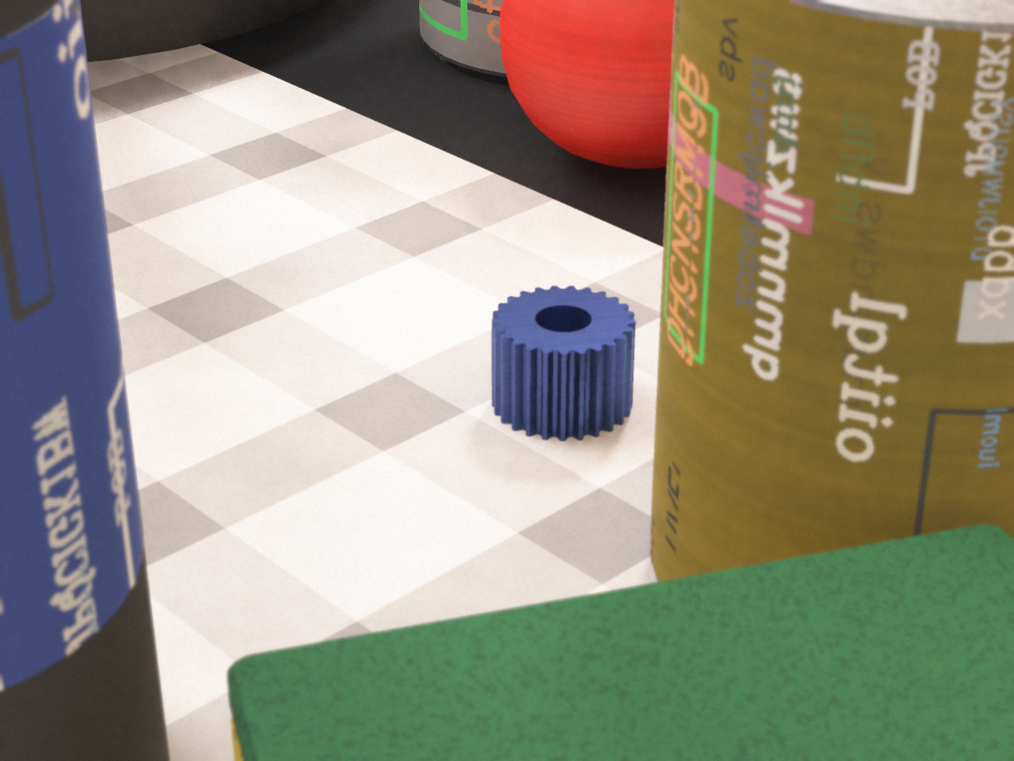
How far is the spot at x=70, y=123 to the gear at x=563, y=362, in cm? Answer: 14.2 cm
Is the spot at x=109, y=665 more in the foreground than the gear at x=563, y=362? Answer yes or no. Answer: Yes
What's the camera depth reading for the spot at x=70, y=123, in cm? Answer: 20.2 cm
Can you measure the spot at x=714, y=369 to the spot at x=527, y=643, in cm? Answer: 5.5 cm
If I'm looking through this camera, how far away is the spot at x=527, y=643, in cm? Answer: 22.3 cm
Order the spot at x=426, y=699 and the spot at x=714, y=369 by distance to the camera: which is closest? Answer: The spot at x=426, y=699
